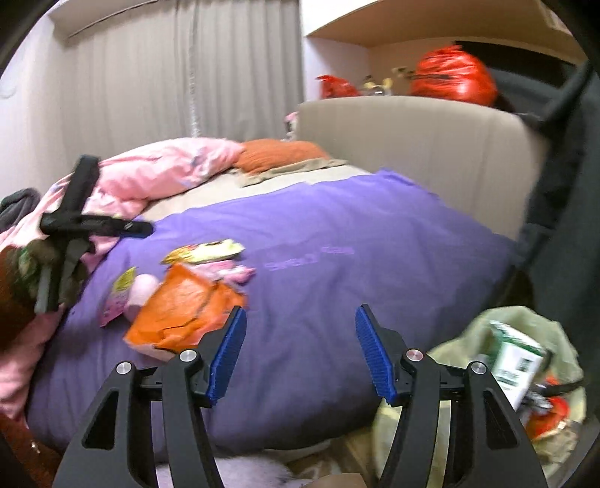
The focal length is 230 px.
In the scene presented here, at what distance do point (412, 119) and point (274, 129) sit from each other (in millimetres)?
1709

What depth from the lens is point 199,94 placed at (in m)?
1.56

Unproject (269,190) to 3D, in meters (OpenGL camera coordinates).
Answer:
(-0.101, 0.196, -0.726)

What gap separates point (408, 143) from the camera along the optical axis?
0.68 meters

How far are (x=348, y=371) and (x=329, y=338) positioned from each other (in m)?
0.05

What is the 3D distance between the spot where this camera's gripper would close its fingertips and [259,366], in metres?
0.14

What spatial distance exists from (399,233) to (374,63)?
1.67 metres

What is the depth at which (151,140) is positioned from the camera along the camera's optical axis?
5.151ft

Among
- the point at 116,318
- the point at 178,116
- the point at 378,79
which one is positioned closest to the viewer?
the point at 116,318

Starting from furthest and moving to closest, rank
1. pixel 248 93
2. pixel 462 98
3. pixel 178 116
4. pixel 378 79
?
1. pixel 248 93
2. pixel 178 116
3. pixel 378 79
4. pixel 462 98

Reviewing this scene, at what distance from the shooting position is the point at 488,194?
1.509ft

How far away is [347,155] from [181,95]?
162.6 cm

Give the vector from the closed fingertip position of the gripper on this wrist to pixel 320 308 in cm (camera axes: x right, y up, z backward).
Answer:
(2.5, -3.8, -16.7)

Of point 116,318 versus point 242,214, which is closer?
point 116,318

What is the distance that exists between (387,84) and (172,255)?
1419 millimetres

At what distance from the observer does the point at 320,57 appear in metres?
1.20

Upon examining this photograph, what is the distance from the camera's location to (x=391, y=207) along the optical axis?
1.819 ft

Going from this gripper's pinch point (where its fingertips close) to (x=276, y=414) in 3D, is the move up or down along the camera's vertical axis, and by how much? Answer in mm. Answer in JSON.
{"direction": "down", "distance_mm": 123}

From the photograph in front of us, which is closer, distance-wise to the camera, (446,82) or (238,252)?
(238,252)

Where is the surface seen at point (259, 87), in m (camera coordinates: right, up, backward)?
(-0.388, 1.540, -1.754)

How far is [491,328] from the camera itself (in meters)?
0.16

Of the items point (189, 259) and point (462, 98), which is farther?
point (462, 98)

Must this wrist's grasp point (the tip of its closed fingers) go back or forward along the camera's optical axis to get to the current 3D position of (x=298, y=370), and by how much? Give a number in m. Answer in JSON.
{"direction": "forward", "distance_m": 0.094}

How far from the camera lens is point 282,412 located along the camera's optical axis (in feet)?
0.61

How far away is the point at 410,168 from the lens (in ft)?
2.31

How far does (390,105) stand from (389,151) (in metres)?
0.19

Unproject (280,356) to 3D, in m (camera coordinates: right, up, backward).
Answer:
(-0.023, -0.116, -0.238)
